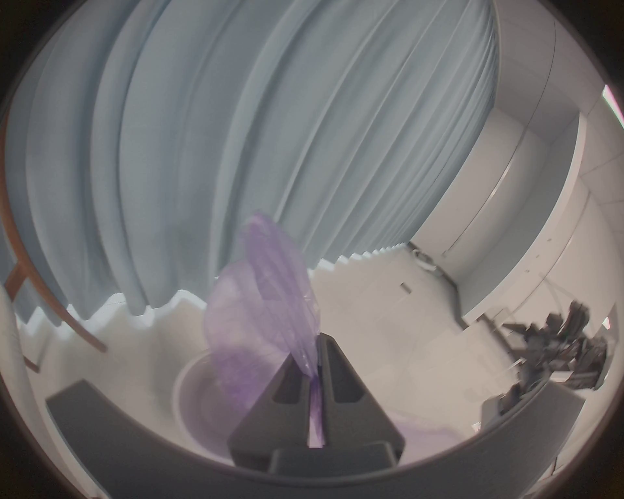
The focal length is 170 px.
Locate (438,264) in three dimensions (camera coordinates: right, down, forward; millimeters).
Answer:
(1914, 228, 2156)

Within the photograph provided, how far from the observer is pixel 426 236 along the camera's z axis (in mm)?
2182

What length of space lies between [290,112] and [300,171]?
21.0cm

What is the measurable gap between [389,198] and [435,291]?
1301mm

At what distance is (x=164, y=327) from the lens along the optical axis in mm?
403

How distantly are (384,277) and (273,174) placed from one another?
120.4 cm

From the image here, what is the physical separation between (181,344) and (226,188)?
19.12 inches

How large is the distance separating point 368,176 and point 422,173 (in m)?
0.699

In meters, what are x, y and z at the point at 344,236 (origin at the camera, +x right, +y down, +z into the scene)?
(0.182, -0.073, 0.932)

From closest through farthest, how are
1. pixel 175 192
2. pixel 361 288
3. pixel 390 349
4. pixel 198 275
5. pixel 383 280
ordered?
pixel 175 192 → pixel 198 275 → pixel 390 349 → pixel 361 288 → pixel 383 280

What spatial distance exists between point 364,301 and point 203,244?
87.8 centimetres

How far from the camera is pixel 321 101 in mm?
312

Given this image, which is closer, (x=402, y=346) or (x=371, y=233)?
(x=402, y=346)

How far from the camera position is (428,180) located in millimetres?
1163

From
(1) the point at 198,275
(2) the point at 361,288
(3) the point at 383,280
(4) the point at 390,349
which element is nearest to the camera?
(1) the point at 198,275

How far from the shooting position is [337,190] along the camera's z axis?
0.664 m

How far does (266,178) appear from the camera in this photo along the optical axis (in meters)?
0.414

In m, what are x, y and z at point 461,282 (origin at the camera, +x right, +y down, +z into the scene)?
(2.141, 0.467, 1.881)

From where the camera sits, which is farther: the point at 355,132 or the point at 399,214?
the point at 399,214

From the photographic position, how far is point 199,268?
43.1cm

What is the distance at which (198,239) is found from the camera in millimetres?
374

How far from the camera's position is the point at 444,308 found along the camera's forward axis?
53.67 inches

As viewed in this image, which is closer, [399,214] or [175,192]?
[175,192]
